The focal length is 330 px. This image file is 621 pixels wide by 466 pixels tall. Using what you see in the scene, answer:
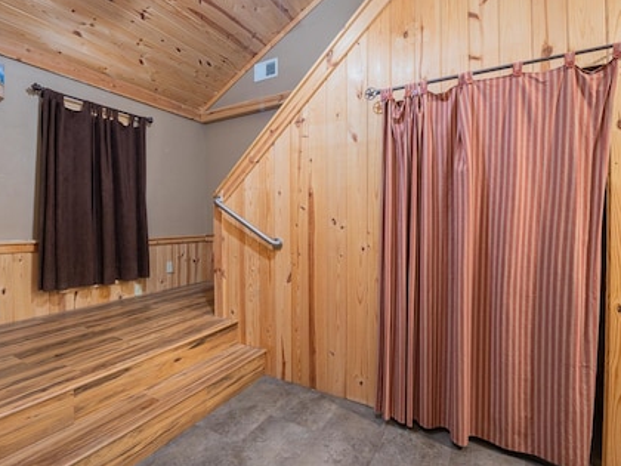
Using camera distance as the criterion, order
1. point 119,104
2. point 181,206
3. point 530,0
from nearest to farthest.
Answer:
point 530,0
point 119,104
point 181,206

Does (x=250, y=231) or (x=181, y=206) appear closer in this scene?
(x=250, y=231)

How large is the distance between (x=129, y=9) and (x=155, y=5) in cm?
21

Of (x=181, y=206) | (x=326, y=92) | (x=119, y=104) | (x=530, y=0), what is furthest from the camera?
(x=181, y=206)

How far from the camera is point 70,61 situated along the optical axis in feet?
8.25

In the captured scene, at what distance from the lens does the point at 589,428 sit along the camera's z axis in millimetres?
1515

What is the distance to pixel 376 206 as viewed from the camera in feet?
6.22

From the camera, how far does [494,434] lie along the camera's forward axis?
1.67 metres

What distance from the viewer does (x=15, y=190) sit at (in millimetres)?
2298

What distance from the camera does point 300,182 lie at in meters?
2.07

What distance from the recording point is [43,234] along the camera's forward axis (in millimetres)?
2401

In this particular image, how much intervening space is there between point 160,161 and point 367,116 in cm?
250

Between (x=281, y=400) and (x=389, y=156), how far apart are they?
1.53m

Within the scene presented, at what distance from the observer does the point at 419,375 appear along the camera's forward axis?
1.79 meters

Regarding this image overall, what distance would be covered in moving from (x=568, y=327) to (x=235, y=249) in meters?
1.80

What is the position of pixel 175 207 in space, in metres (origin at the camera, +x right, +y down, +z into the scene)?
(-1.58, -0.30, 3.64)

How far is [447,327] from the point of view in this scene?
171 centimetres

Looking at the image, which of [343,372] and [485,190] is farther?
[343,372]

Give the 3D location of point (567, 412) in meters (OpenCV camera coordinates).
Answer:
(1.04, 0.73, 1.54)

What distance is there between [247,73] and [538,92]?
120 inches

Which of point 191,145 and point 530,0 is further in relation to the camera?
point 191,145

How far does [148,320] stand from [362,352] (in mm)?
1580

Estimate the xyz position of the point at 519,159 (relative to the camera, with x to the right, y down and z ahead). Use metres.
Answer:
(0.90, -0.34, 1.55)
